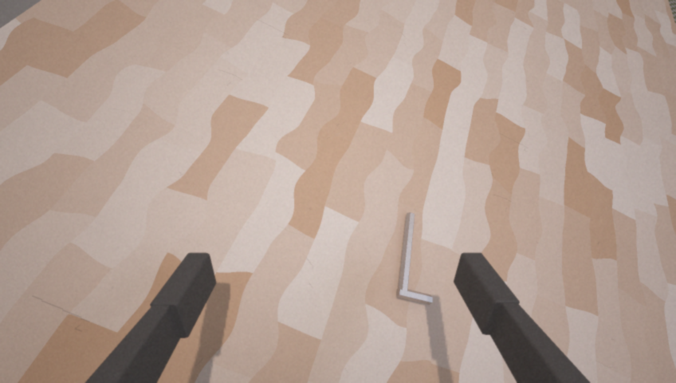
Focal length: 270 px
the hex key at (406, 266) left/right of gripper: Right
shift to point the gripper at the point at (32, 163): Left by 15cm / up by 3cm
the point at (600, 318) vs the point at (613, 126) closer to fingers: The point at (600, 318)
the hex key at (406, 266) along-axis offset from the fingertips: 3cm
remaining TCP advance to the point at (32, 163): 4cm
